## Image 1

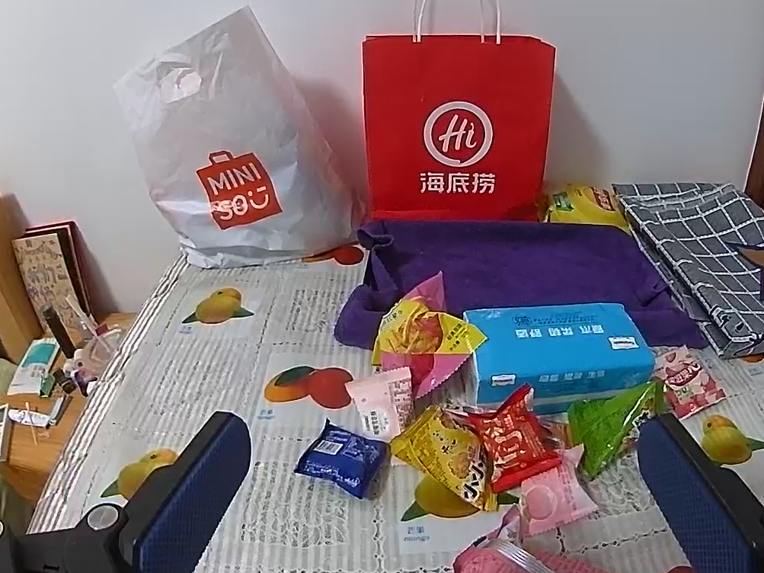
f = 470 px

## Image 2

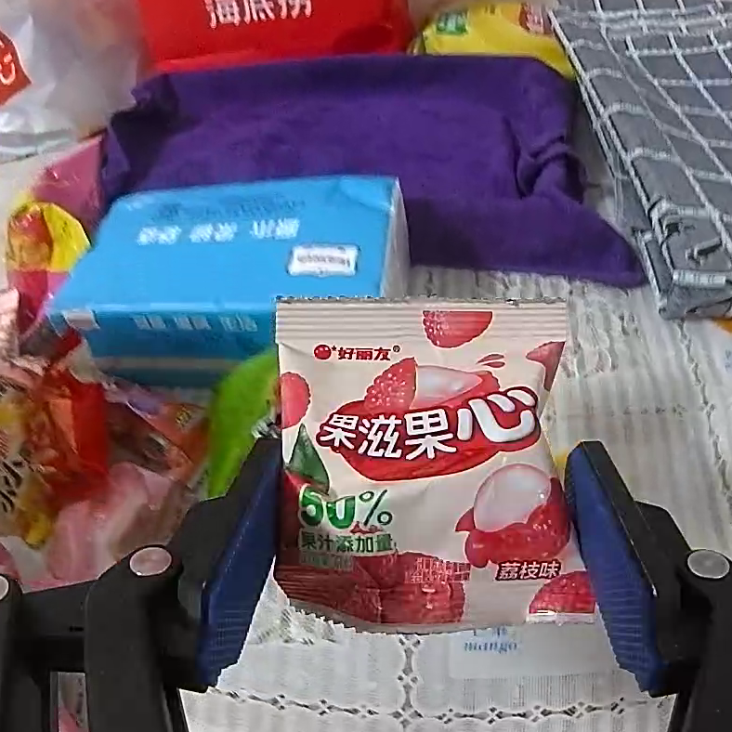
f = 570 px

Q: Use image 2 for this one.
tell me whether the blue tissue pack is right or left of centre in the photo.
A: left
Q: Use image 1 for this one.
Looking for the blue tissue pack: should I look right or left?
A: right
